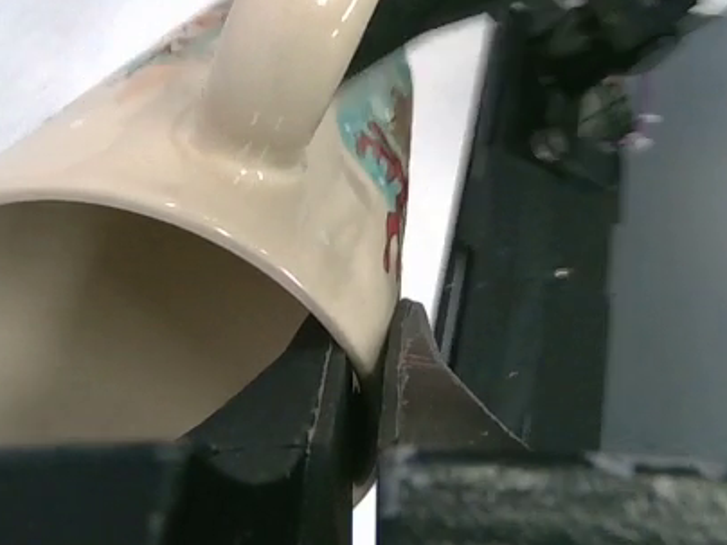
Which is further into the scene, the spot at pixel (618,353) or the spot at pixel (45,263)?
The spot at pixel (618,353).
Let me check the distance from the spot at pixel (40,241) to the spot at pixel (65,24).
Approx. 30.4 cm.
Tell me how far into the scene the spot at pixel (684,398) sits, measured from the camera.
Approx. 56.7 cm.
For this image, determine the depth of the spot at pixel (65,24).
Approx. 40.0 cm.
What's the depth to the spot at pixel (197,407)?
Approx. 16.5 cm.
